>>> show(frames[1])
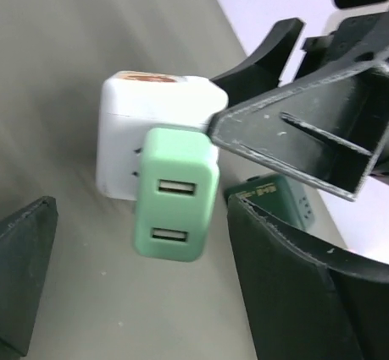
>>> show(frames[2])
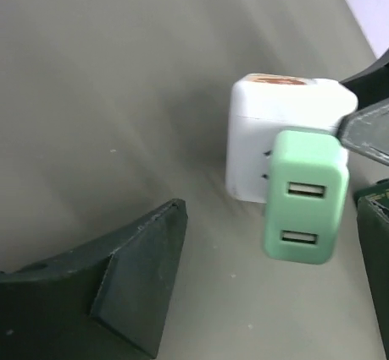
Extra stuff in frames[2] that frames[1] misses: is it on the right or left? left
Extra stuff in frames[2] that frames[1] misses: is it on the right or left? left
